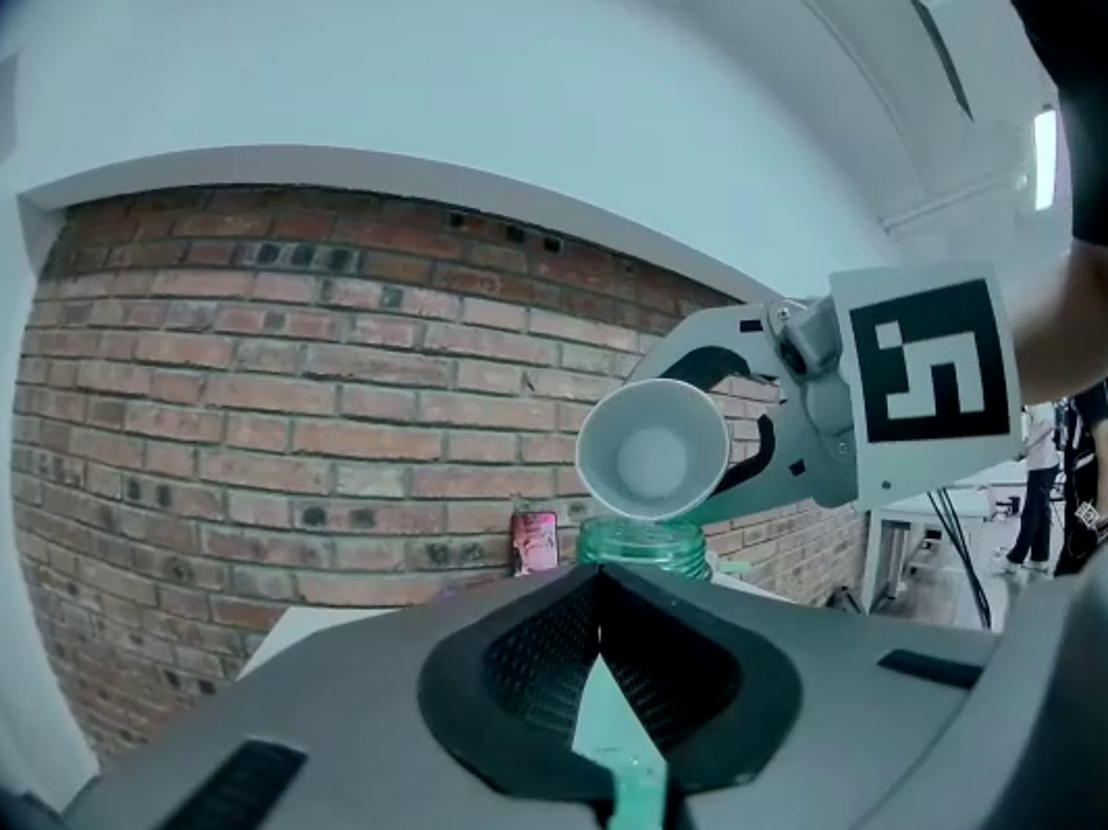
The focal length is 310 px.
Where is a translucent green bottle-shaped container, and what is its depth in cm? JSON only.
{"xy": [672, 548], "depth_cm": 13.2}
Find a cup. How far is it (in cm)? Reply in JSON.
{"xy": [653, 448], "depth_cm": 17.3}
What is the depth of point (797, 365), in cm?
13.0
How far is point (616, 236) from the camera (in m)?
0.562
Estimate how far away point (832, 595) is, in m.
1.049
